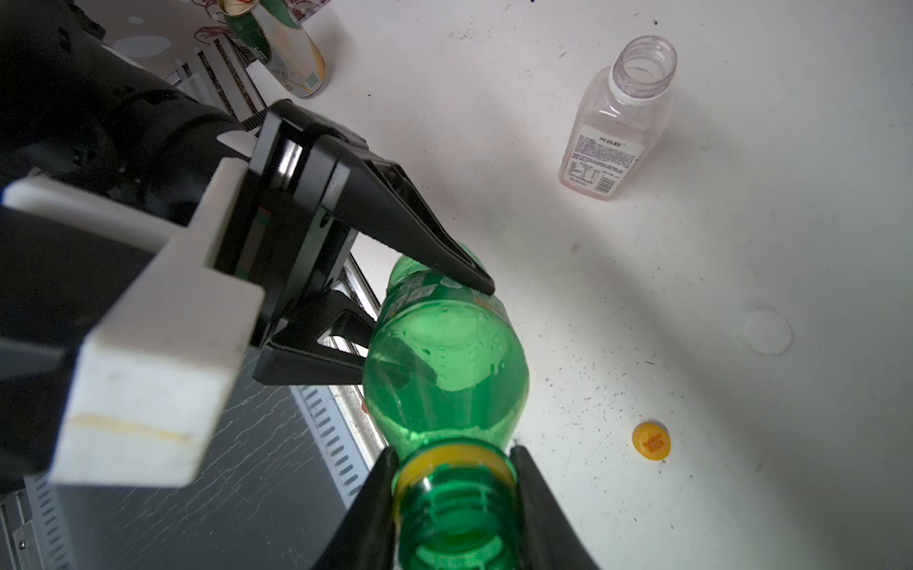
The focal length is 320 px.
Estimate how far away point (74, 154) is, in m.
0.11
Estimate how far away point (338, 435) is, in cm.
36.0
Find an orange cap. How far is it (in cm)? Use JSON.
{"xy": [650, 441], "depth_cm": 30.2}
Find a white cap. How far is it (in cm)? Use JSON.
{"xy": [767, 331], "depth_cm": 30.8}
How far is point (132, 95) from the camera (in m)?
0.12
